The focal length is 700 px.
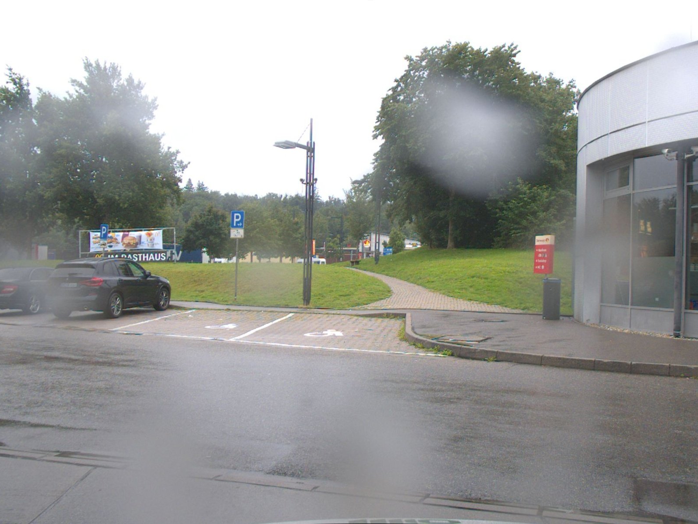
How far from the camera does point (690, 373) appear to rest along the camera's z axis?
962 cm

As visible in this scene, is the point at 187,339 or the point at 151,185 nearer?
the point at 187,339

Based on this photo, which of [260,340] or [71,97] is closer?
[260,340]

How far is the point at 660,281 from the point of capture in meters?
14.5

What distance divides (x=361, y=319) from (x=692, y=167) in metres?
8.88

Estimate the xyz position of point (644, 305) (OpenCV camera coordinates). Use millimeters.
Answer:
(6325, 885, 14952)

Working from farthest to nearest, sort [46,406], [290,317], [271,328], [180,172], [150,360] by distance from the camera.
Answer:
1. [180,172]
2. [290,317]
3. [271,328]
4. [150,360]
5. [46,406]

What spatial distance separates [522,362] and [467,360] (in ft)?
2.97

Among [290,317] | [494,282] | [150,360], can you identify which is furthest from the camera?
[494,282]

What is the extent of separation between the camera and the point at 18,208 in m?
52.5

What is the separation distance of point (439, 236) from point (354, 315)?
31374 millimetres

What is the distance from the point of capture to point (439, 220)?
49624mm

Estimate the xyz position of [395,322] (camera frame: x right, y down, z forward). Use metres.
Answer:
(1.18, 1.47, 18.05)

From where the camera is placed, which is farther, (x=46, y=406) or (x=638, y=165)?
(x=638, y=165)

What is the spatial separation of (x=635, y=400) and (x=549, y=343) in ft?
13.6

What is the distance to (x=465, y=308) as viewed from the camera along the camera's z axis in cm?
2004

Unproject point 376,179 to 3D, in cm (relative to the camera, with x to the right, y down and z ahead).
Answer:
(171, -493, 4394)

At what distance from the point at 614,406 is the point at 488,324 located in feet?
25.8

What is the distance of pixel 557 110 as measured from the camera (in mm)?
43082

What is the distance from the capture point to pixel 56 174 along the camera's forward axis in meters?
49.8

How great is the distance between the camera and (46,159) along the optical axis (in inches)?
2056

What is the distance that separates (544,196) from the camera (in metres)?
40.0

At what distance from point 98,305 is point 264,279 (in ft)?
31.9
